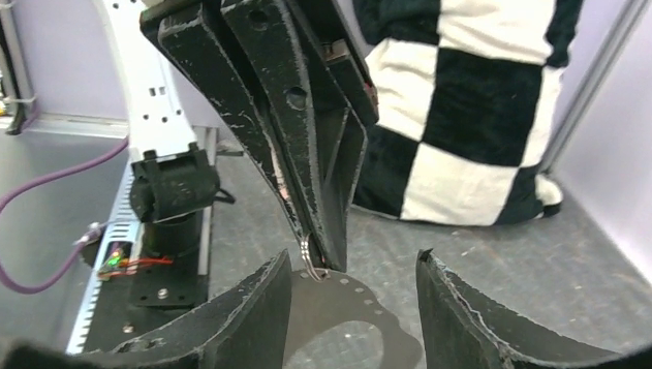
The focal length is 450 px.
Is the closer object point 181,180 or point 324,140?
point 324,140

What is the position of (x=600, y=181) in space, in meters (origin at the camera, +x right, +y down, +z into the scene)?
(0.546, -0.007, 0.847)

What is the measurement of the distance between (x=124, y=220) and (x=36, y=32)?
0.330m

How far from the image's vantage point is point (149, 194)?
482mm

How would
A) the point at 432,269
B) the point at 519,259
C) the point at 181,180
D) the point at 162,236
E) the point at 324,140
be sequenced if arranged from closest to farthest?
the point at 432,269 < the point at 324,140 < the point at 181,180 < the point at 162,236 < the point at 519,259

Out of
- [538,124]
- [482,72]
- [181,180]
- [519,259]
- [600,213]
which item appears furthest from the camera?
[600,213]

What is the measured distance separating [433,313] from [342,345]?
0.434 metres

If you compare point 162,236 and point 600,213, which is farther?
point 600,213

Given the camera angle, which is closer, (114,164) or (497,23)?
(497,23)

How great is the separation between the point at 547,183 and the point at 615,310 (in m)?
0.252

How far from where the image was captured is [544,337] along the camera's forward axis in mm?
75

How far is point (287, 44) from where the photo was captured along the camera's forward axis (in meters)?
0.173

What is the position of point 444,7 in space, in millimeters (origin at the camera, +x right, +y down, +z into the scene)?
(153, -226, 575)

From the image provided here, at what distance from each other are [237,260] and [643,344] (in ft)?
1.900

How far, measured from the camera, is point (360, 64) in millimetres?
220

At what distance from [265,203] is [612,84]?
2.320 ft

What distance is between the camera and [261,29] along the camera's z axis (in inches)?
6.71

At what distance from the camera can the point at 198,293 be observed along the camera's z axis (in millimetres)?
530

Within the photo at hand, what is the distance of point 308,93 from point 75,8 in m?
0.664

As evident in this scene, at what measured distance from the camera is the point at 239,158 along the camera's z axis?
30.77 inches

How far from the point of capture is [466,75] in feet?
1.983

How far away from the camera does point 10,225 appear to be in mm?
573

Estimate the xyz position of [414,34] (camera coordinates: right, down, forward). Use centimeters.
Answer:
(12.3, -20.4, 61.5)
